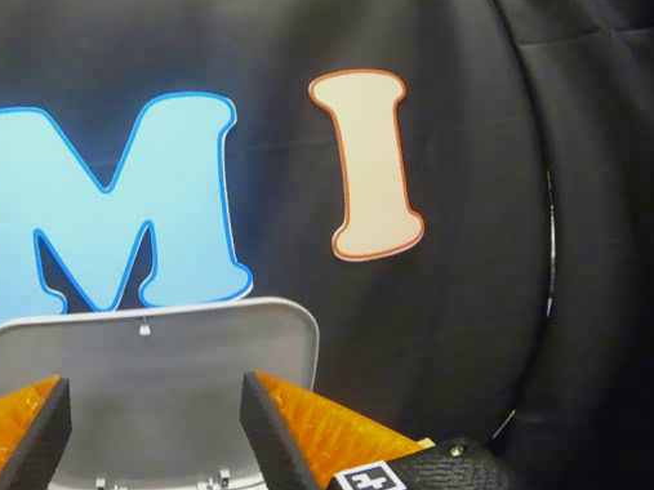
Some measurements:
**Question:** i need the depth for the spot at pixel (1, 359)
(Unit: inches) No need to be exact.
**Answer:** 6

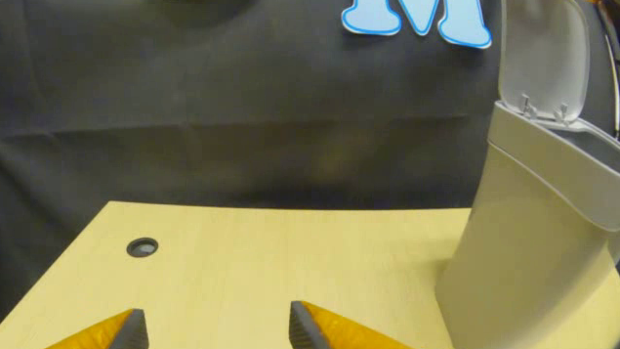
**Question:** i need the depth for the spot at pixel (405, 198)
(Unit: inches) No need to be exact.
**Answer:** 28

